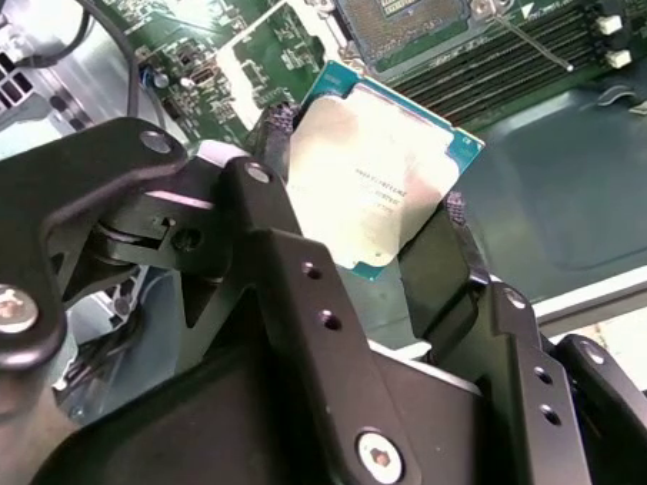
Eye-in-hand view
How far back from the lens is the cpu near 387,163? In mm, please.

143 mm.

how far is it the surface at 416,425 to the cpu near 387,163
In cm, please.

7.9 cm.

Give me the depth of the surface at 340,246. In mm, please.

152 mm.

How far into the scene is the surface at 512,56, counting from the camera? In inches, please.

11.7 in.

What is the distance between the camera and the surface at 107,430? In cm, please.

6.1 cm.

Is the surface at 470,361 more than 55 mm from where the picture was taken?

Yep.

